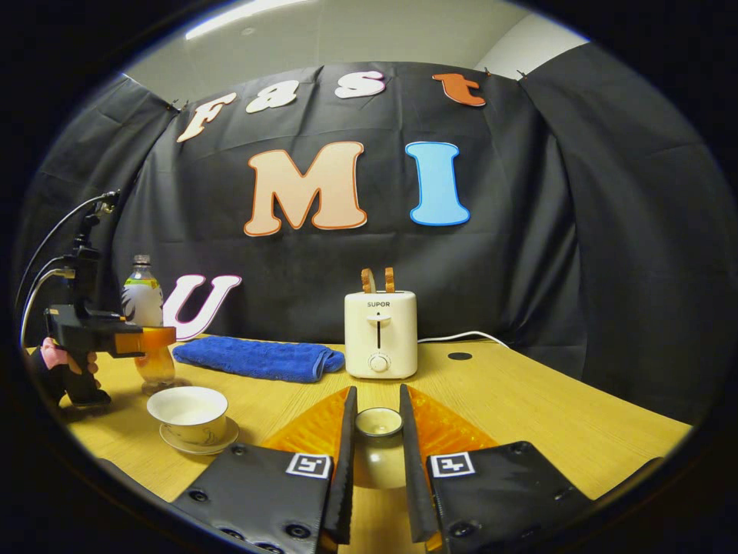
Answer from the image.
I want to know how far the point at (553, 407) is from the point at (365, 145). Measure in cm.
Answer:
~85.6cm
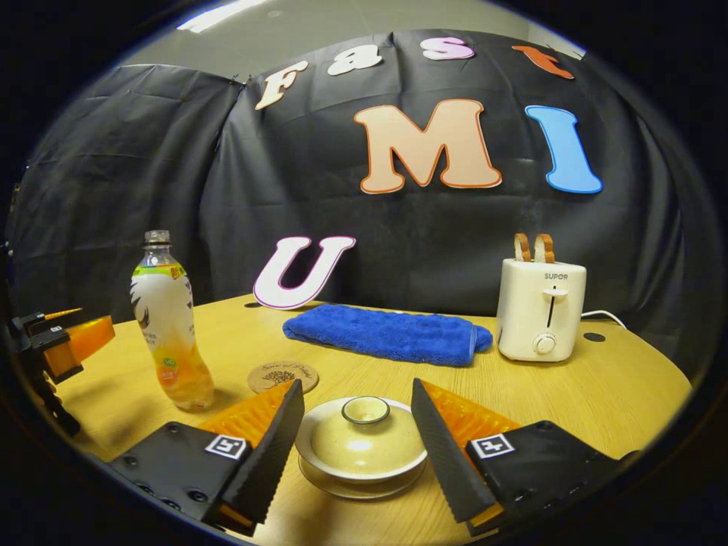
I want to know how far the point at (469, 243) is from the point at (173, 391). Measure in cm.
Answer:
~67.2cm
